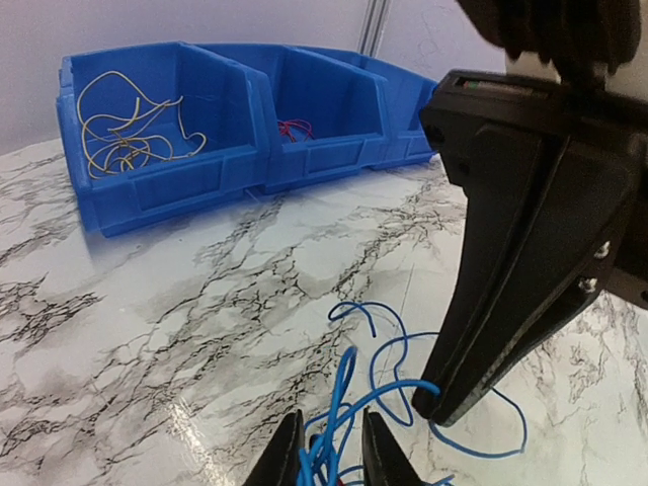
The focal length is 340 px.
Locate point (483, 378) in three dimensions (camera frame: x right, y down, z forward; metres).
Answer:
(0.039, 0.032, 0.077)

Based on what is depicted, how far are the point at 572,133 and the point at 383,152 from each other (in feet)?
0.995

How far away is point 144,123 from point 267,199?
0.209 meters

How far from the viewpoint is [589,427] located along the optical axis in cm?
17.8

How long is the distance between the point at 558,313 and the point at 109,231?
11.00 inches

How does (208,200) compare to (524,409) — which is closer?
(524,409)

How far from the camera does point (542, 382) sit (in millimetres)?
207

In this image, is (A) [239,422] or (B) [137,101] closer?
(A) [239,422]

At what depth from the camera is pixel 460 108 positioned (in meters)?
0.094

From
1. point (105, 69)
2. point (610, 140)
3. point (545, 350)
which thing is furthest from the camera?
point (105, 69)

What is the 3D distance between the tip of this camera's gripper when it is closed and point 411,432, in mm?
99

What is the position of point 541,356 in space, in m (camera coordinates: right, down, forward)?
(0.167, 0.085, 0.226)

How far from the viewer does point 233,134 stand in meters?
0.279

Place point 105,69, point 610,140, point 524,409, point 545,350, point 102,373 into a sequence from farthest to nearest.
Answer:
point 105,69 > point 545,350 > point 524,409 > point 102,373 > point 610,140

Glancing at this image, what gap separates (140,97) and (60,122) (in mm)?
200

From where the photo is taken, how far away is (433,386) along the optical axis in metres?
0.080

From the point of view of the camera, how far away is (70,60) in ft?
0.843

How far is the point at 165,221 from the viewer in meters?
0.261

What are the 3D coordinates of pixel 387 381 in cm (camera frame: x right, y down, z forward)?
(3.4, 7.9, 19.2)

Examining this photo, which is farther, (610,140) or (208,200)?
(208,200)

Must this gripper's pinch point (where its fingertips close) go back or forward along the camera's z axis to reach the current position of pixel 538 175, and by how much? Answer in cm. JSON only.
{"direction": "back", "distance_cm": 1.8}

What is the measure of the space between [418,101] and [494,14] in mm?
456

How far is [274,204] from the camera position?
0.310 metres

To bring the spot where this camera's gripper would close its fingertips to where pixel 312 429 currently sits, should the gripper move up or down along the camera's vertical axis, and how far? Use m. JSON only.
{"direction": "down", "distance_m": 0.040}

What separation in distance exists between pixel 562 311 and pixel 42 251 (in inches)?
12.74

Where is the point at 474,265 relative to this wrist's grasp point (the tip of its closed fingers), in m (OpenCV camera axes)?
(0.035, -0.049, -0.012)

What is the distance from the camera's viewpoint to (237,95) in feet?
0.842
